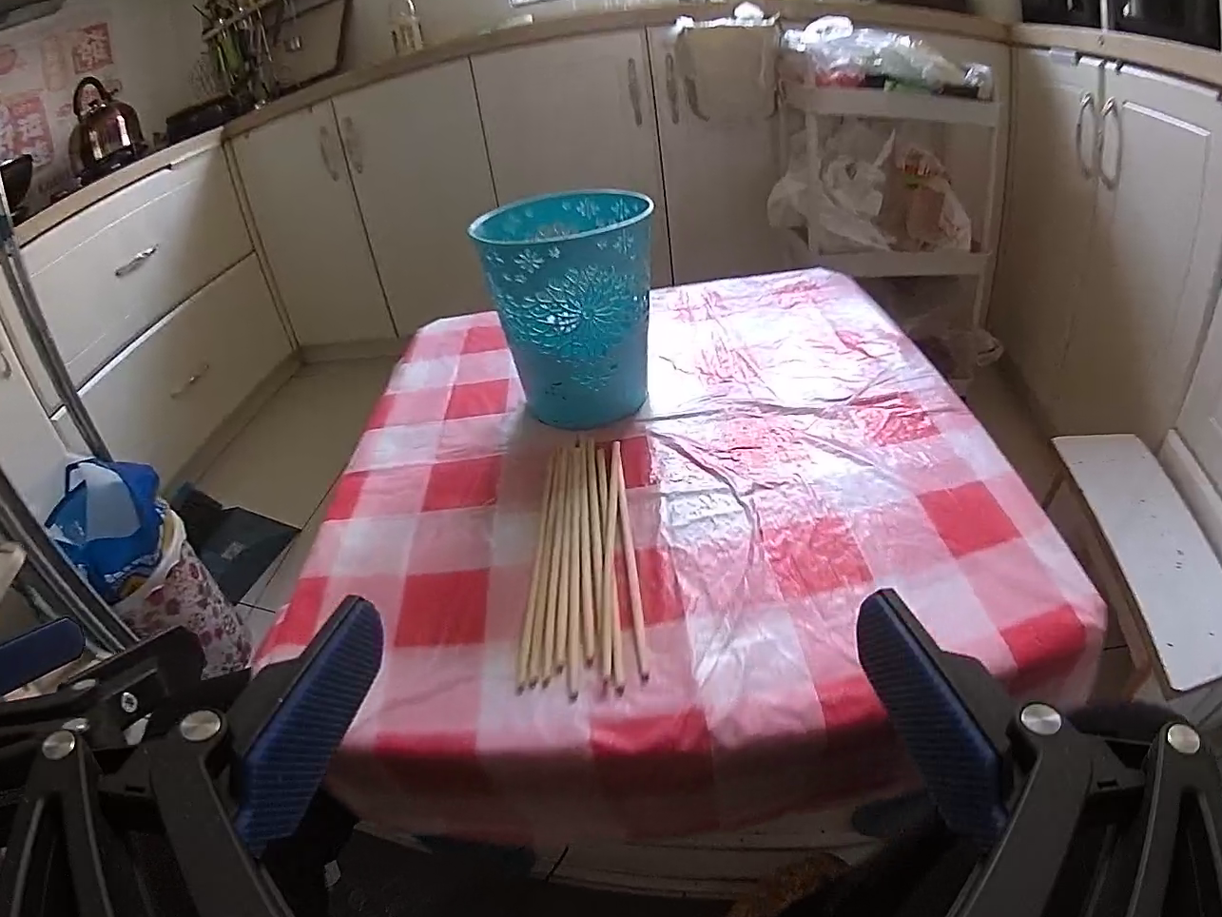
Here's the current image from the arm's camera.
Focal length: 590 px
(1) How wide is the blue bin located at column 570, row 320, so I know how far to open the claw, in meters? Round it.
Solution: 0.11
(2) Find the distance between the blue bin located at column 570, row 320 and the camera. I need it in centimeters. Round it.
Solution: 40
